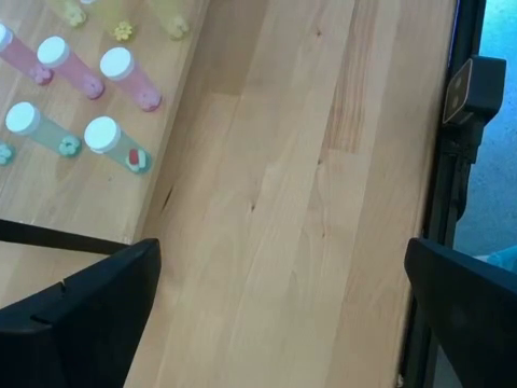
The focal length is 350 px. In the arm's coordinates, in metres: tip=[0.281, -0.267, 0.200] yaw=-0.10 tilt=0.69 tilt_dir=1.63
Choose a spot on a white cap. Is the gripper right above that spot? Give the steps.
White cap: pixel (102, 130)
Spot straight below the gripper: (293, 296)
Offset right in the image: about -0.133 m
Offset up in the image: about 0.114 m
Image right, in the arm's axes = (cos(yaw), sin(yaw)) = (cos(-0.10), sin(-0.10)) = (0.995, -0.100)
Image up, in the arm's axes = (-sin(yaw), cos(yaw)) = (0.100, 0.995)
Move = offset right * image right + offset up * image up = -0.133 * (0.995, -0.100) + 0.114 * (0.100, 0.995) = (-0.121, 0.127) m
Target = tip + move = (0.281, -0.267) + (-0.121, 0.127) = (0.160, -0.140) m
Length of the move = sqrt((-0.121)^2 + 0.127^2) = 0.175 m
Lined up (within 0.02 m)? 0.175 >= 0.02, so no
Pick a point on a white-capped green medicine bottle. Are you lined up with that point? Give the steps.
White-capped green medicine bottle: pixel (28, 123)
Spot straight below the gripper: (293, 296)
Offset right in the image: about -0.201 m
Offset up in the image: about 0.129 m
Image right, in the arm's axes = (cos(yaw), sin(yaw)) = (cos(-0.10), sin(-0.10)) = (0.995, -0.100)
Image up, in the arm's axes = (-sin(yaw), cos(yaw)) = (0.100, 0.995)
Move = offset right * image right + offset up * image up = -0.201 * (0.995, -0.100) + 0.129 * (0.100, 0.995) = (-0.187, 0.148) m
Target = tip + move = (0.281, -0.267) + (-0.187, 0.148) = (0.094, -0.119) m
Length of the move = sqrt((-0.187)^2 + 0.148^2) = 0.238 m
Lined up (within 0.02 m)? 0.238 >= 0.02, so no
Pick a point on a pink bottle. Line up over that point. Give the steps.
Pink bottle: pixel (57, 57)
Spot straight below the gripper: (293, 296)
Offset right in the image: about -0.185 m
Offset up in the image: about 0.188 m
Image right, in the arm's axes = (cos(yaw), sin(yaw)) = (cos(-0.10), sin(-0.10)) = (0.995, -0.100)
Image up, in the arm's axes = (-sin(yaw), cos(yaw)) = (0.100, 0.995)
Move = offset right * image right + offset up * image up = -0.185 * (0.995, -0.100) + 0.188 * (0.100, 0.995) = (-0.165, 0.206) m
Target = tip + move = (0.281, -0.267) + (-0.165, 0.206) = (0.116, -0.061) m
Length of the move = sqrt((-0.165)^2 + 0.206^2) = 0.264 m
Lined up before the move (within 0.02 m)? 0.264 >= 0.02, so no
